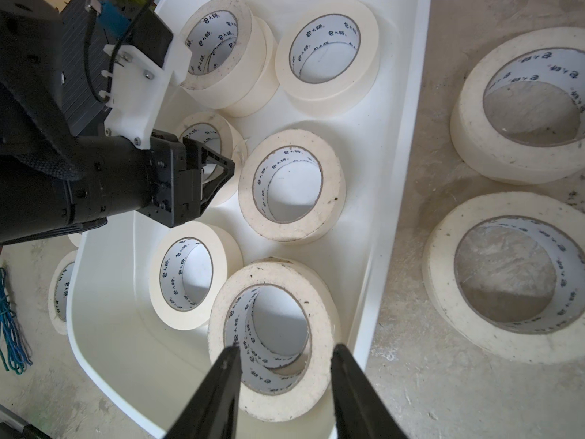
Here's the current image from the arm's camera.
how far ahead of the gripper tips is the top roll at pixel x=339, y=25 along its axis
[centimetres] 28.8 cm
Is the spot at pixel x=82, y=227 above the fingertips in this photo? yep
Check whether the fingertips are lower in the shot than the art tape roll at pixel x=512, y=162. yep
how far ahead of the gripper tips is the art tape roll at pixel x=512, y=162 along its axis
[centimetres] 13.3 cm
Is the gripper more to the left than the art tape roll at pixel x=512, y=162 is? yep
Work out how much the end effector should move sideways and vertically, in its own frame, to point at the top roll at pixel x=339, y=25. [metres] 0.063 m right, 0.148 m up
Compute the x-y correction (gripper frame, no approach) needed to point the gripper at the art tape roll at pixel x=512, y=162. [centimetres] 18.1 cm right, 3.8 cm up
